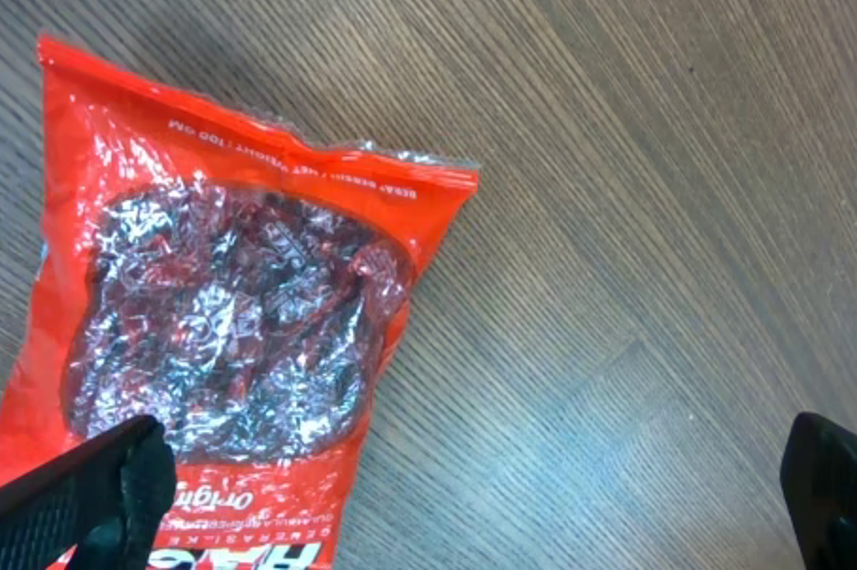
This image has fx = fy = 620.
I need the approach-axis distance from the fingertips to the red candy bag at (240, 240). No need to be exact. 0.07 metres.
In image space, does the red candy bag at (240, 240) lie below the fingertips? No.
